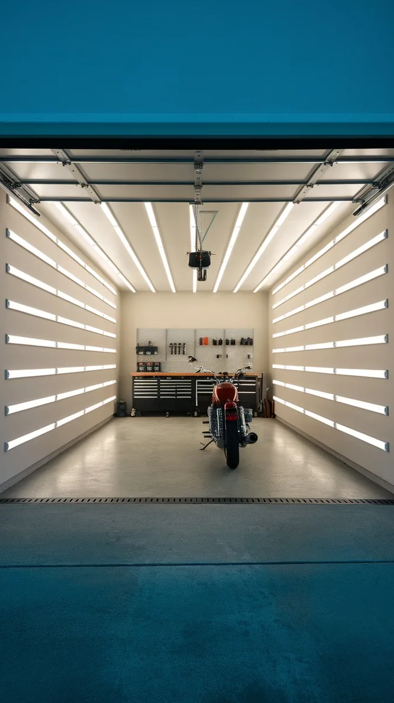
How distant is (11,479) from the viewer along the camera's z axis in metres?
3.86

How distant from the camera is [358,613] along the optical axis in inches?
72.2

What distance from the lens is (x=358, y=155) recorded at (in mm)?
3300

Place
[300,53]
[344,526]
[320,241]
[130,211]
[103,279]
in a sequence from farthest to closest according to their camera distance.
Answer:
[103,279] → [320,241] → [130,211] → [344,526] → [300,53]

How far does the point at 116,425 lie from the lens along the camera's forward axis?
8008 millimetres

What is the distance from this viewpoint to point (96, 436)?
22.2 feet

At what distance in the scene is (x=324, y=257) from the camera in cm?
573

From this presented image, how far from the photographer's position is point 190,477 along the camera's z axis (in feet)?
13.8

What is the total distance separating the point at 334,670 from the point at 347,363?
3623 mm

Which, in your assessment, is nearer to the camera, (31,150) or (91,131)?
(91,131)

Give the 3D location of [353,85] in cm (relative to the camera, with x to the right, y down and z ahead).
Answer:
(64, -108, 164)

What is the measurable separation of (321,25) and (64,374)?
4.81 metres

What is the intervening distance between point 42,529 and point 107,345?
5938mm

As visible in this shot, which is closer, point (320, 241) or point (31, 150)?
point (31, 150)

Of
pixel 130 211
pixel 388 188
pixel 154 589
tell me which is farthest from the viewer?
pixel 130 211

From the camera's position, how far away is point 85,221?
17.0ft

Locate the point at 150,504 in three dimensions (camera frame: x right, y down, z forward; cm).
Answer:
(-39, 127, 333)

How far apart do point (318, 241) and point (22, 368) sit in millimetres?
4412

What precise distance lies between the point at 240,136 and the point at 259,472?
3507 millimetres

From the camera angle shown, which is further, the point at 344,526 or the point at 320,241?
the point at 320,241

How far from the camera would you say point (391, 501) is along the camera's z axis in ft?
11.3

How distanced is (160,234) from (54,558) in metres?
4.35

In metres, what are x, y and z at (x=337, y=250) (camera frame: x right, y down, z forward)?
(1.81, -1.31, 5.21)
